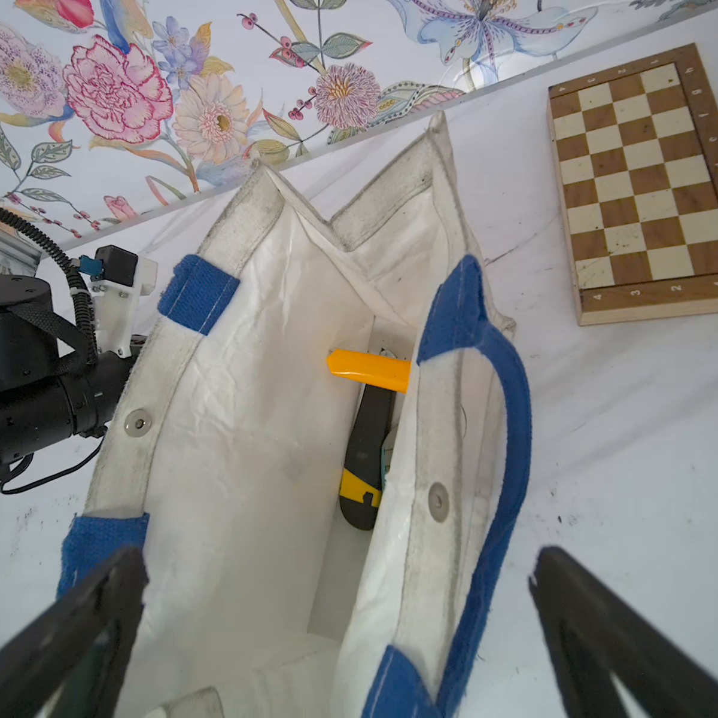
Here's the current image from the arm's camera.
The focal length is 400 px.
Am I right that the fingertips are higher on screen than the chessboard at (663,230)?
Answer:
No.
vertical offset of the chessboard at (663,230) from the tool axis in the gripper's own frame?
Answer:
Move 1.9 cm up.
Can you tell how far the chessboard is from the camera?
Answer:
Approximately 32.6 cm.
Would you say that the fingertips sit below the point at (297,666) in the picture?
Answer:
No.
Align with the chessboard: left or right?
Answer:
Looks like right.
